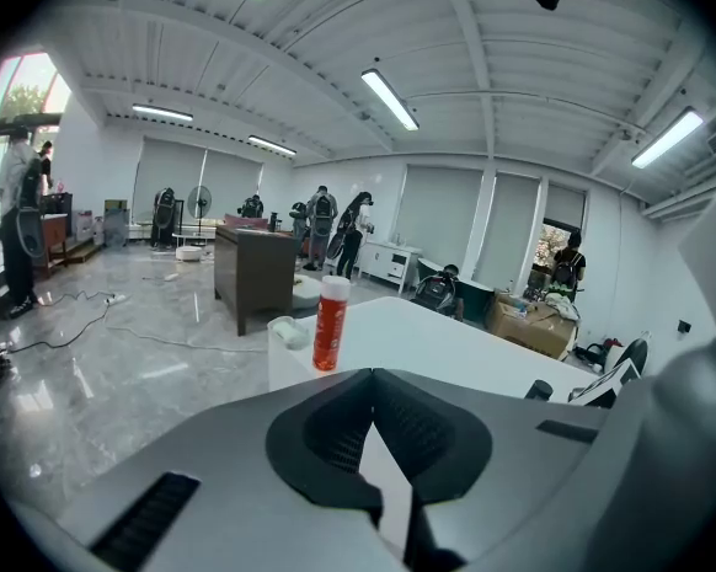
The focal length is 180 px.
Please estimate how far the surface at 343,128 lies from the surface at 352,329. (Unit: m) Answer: 4.69
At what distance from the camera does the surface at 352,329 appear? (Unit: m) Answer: 0.75
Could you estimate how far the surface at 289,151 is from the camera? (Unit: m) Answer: 4.36
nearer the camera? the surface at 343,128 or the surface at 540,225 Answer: surface at 540,225
